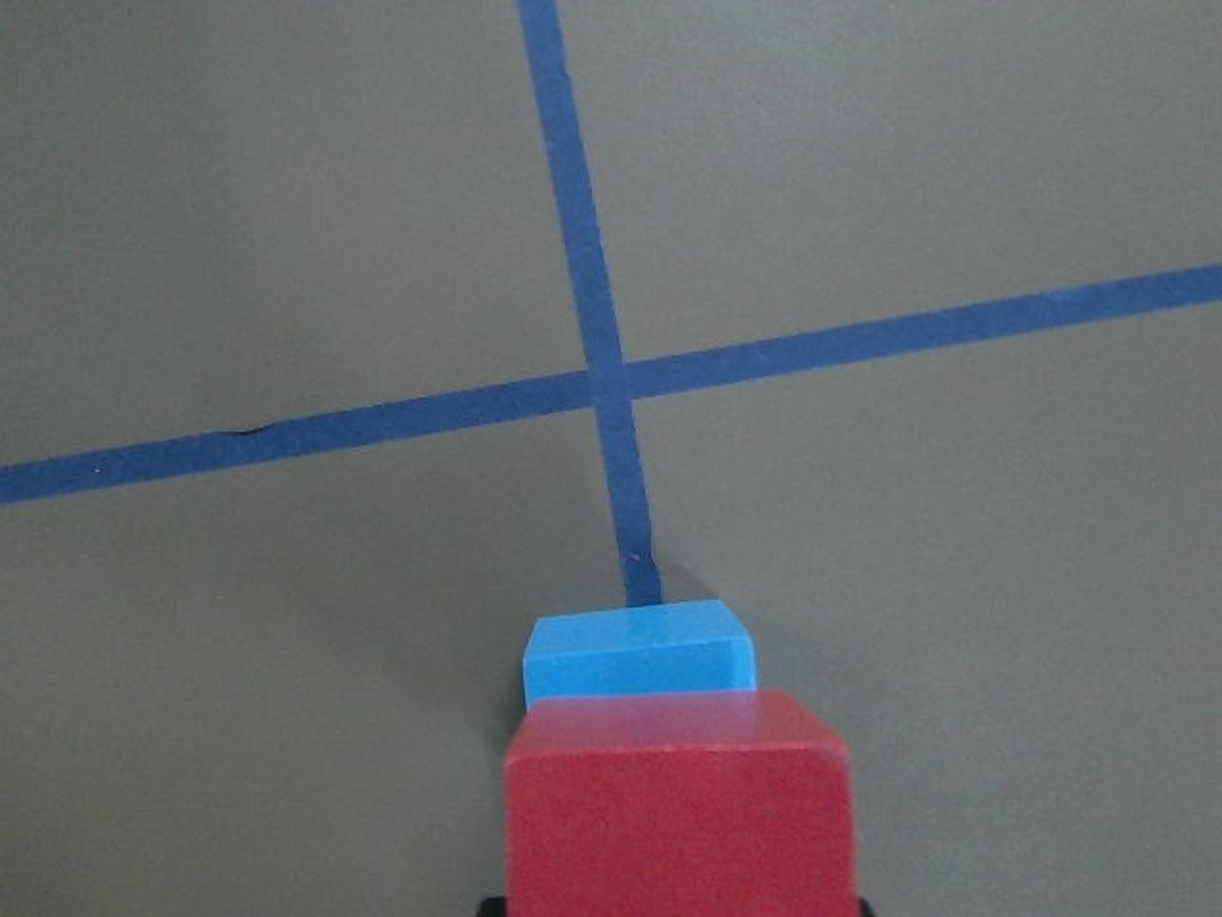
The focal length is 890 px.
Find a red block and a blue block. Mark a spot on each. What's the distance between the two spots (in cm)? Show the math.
Red block: pixel (673, 803), depth ≈ 12.7 cm
Blue block: pixel (638, 654), depth ≈ 18.9 cm
Difference in the image plane ≈ 0.8 cm
Depth difference = 18.9 - 12.7 = 6.2 cm
Distance = √(difference in the image plane² + depth difference²) = √(0.8² + 6.2²) = 6.3 cm
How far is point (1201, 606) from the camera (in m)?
0.243
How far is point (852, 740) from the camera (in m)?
0.242
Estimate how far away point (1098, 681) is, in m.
0.243
